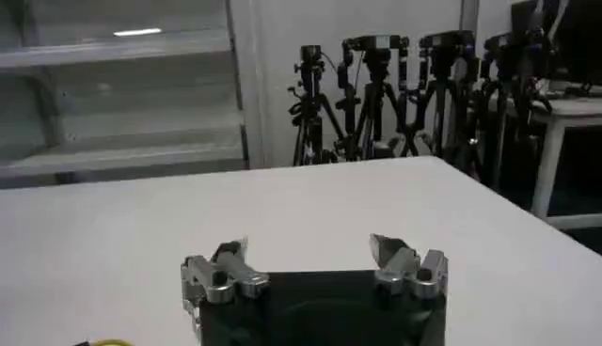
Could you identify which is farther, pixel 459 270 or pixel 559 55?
pixel 559 55

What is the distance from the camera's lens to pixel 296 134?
5.339 feet

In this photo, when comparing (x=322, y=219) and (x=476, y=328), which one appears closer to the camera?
(x=476, y=328)

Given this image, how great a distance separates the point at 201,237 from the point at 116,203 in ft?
0.788

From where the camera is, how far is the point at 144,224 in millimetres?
468

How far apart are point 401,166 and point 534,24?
126.3 centimetres

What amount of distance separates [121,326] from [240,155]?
0.854 meters

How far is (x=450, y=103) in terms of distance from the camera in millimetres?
1269

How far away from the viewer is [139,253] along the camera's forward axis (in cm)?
39.1

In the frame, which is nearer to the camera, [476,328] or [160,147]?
[476,328]

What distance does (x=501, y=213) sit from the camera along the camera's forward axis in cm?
42.2

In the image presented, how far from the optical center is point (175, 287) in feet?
1.064

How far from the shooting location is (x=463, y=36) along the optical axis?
1073 mm

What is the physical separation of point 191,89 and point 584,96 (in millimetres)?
1733

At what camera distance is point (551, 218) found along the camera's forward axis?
1.284 meters

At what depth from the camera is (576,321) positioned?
0.822ft

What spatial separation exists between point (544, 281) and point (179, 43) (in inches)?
43.45

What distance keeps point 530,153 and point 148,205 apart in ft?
4.268

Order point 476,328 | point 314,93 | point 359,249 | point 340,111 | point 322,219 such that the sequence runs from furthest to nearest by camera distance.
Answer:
point 340,111 → point 314,93 → point 322,219 → point 359,249 → point 476,328

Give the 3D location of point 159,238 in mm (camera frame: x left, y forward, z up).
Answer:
(199, 424, -81)

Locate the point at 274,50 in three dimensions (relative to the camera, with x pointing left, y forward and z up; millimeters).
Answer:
(150, 1524, 630)

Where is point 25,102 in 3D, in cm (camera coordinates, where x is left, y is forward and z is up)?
(116.9, 129.2, 32.2)

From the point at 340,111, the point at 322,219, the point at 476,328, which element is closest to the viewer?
the point at 476,328
